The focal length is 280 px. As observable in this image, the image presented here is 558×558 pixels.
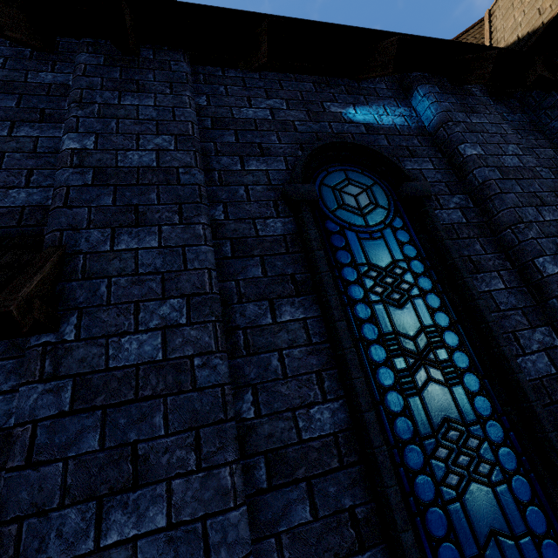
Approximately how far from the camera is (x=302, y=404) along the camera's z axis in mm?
1788

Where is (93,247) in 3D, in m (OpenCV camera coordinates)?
(-1.18, -0.20, 1.78)

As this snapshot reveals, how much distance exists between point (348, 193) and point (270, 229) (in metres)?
0.97

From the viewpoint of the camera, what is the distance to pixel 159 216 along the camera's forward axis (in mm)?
1970

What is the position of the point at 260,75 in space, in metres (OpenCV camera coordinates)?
(-0.23, -2.47, 3.38)

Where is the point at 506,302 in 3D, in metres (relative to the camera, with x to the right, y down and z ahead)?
(2.02, 0.21, 2.49)

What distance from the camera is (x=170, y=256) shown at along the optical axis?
185 cm

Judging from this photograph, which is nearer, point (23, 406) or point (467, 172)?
point (23, 406)

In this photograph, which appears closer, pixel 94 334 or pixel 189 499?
pixel 189 499

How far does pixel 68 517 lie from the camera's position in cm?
120

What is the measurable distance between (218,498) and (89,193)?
204 cm

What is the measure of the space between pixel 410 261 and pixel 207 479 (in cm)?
224

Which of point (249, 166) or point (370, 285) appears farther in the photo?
point (249, 166)

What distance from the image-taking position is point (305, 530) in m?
1.50

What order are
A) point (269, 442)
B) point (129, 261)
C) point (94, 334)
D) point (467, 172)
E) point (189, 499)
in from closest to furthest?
point (189, 499)
point (94, 334)
point (269, 442)
point (129, 261)
point (467, 172)

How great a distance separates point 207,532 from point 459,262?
257 cm

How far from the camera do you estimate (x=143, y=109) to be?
2428 millimetres

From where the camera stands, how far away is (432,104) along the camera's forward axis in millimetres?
3461

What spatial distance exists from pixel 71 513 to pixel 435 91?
5075mm

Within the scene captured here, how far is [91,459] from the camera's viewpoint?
1.31 meters

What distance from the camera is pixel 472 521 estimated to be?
169 centimetres

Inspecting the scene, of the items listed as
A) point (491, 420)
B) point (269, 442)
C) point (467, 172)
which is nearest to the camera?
point (269, 442)

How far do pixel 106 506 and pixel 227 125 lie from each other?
121 inches
